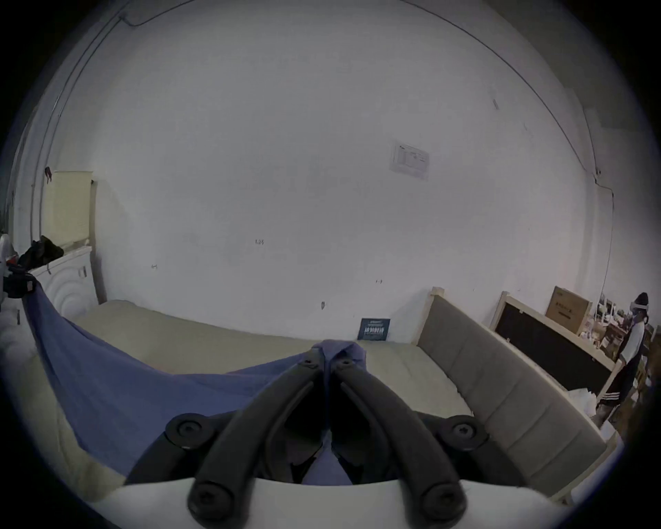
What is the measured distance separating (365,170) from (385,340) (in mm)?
924

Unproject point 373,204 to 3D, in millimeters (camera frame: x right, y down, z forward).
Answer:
(200, -286, 878)

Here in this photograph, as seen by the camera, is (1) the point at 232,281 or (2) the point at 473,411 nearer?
(2) the point at 473,411

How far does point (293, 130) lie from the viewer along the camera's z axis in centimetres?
74.8

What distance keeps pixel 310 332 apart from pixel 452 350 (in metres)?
0.717

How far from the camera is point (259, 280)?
2.955ft

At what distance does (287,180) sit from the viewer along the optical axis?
2.650 feet

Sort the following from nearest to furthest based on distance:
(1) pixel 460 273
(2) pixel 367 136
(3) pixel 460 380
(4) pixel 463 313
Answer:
(3) pixel 460 380 → (4) pixel 463 313 → (2) pixel 367 136 → (1) pixel 460 273

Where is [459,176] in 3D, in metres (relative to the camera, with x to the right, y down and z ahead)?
(0.733, -0.504, 0.886)

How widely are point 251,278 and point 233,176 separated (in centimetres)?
49.4

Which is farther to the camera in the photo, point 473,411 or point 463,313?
point 463,313

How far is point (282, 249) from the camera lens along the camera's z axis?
0.880 meters

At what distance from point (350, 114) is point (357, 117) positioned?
0.124 feet

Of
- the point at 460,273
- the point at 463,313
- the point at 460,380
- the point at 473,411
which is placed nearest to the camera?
the point at 473,411

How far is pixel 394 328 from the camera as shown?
1.060 metres

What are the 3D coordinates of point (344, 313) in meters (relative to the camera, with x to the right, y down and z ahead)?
(0.071, 0.253, 0.998)

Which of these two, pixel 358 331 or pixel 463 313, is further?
pixel 358 331

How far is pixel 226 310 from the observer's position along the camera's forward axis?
35.95 inches

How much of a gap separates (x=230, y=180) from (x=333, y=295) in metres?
0.747

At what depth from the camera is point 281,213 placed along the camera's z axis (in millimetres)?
840

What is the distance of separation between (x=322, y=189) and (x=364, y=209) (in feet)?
0.701

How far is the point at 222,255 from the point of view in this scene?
850 mm

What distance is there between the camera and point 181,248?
2.660 feet
